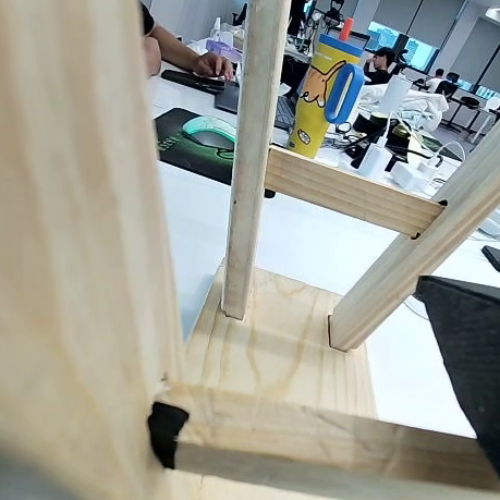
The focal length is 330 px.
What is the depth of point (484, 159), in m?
0.178
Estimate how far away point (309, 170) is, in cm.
18.9
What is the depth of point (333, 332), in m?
0.250
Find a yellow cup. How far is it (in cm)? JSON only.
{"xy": [334, 81], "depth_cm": 55.6}
